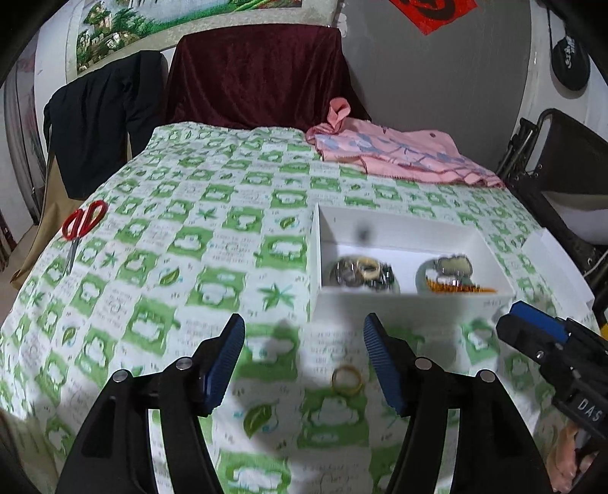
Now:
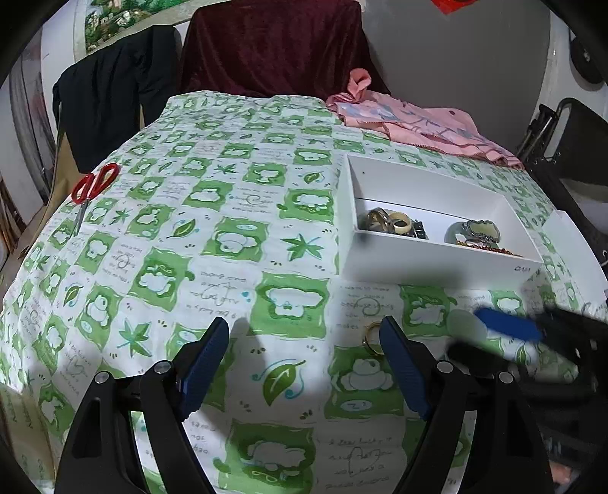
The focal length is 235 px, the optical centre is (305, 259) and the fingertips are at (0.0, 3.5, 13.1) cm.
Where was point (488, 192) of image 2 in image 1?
[462, 225]
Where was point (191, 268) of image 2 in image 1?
[177, 317]
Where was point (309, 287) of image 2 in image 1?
[282, 335]
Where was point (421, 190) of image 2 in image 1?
[392, 232]
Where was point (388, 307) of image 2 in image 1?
[355, 351]
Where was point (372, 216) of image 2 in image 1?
[343, 263]
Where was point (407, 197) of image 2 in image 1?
[379, 238]
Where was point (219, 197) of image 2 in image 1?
[200, 245]
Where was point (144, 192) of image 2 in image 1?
[131, 235]
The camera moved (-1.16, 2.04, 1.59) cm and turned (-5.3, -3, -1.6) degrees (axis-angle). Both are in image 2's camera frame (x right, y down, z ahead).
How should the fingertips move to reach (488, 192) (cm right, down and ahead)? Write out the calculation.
In image 1: (462, 225)
Lens distortion: too large to triangulate
Estimated depth ≈ 18.0 cm
Right of the camera ≈ 19.0 cm
Down from the camera ≈ -7.0 cm
Offset = (right, down, depth) − fingertips = (19.0, -7.0, 18.0) − (0.0, 3.5, 13.1) = (19.0, -10.5, 4.9) cm
Between the fingers? no
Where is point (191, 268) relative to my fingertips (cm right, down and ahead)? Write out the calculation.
In image 1: (177, 317)
Lens distortion: too large to triangulate
Estimated depth ≈ 14.8 cm
Right of the camera ≈ -7.9 cm
Down from the camera ≈ 0.6 cm
Offset = (right, down, depth) − fingertips = (-7.9, 0.6, 14.8) − (0.0, 3.5, 13.1) = (-7.9, -2.9, 1.7) cm
Between the fingers? no
